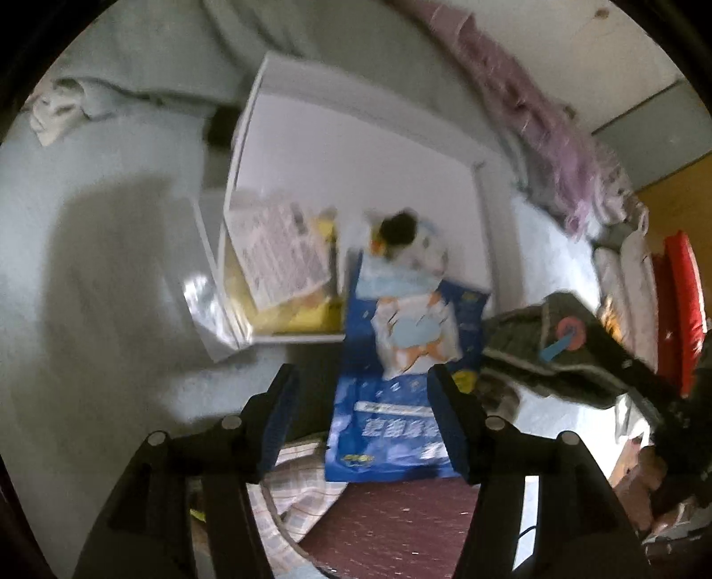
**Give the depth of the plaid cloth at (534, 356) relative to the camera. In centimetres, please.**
Around 16.2 cm.

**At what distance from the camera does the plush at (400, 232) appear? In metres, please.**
Around 0.174 m.

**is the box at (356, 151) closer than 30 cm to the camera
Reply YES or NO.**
YES.

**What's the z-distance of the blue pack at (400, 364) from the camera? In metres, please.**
Around 0.147 m.

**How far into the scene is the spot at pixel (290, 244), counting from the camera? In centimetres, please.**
Around 13.7 cm.

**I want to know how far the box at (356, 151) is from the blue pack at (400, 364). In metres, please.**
Around 0.169 m.

